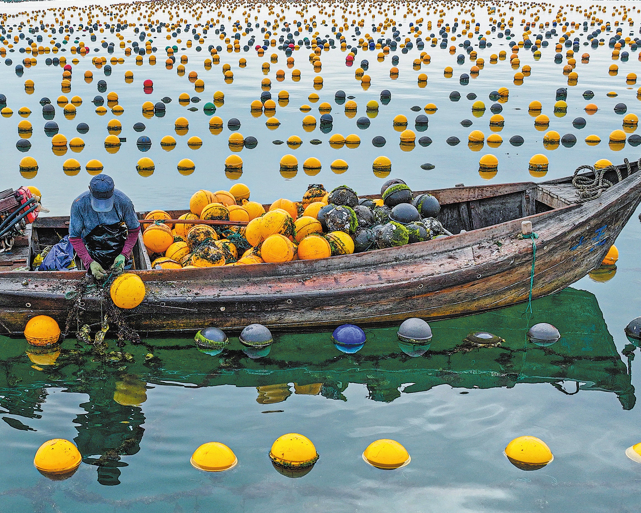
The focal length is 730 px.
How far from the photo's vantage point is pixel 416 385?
953 cm

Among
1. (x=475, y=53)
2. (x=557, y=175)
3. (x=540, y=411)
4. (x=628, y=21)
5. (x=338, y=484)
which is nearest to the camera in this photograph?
(x=338, y=484)

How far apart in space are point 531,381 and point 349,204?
12.7ft

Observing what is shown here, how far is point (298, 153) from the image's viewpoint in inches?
913

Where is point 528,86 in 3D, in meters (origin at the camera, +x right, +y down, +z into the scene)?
(9.58, -7.84, 35.85)

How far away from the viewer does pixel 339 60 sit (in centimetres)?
4634

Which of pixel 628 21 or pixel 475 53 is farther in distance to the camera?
pixel 628 21

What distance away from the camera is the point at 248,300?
979 cm

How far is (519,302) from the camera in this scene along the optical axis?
450 inches

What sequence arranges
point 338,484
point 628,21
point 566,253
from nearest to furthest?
point 338,484 < point 566,253 < point 628,21

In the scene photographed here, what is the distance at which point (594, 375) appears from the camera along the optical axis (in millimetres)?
10037

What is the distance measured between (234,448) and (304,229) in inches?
150

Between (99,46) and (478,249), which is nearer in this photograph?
(478,249)

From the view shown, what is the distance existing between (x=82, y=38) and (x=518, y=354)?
57264 millimetres

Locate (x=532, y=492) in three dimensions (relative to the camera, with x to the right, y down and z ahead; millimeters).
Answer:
(2084, 2333, 7333)

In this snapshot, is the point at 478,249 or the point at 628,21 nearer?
the point at 478,249

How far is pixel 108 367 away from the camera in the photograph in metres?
9.50

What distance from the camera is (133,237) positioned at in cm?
969

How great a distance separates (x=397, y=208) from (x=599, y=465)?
4.93 meters

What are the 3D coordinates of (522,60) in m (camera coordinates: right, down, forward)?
(11.92, -11.60, 46.03)

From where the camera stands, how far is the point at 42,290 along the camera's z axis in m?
9.47

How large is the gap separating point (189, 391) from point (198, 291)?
4.61 feet

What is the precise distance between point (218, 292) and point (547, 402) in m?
4.39
